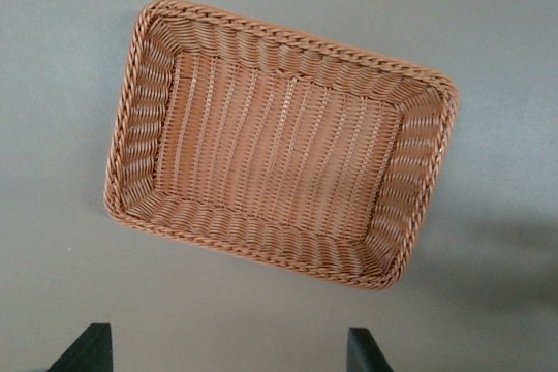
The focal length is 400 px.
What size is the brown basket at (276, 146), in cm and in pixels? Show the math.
True span ≈ 34.3 cm
Opposite edges: (119, 103), (433, 187)
Apparent span = √((433 − 119)² + (187 − 103)²) = 325 px
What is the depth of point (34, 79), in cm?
47.6
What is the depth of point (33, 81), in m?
0.476
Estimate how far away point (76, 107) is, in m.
0.481
